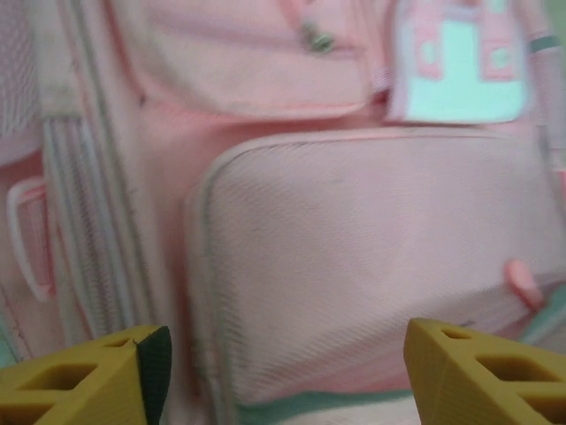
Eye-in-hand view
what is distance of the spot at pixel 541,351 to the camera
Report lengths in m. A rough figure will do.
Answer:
0.07 metres
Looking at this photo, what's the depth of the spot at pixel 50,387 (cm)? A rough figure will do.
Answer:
7 centimetres
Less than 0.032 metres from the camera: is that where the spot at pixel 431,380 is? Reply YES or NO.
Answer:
NO
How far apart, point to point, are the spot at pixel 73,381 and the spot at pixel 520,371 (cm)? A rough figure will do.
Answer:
9 centimetres
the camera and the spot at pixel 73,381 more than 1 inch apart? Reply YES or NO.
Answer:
YES
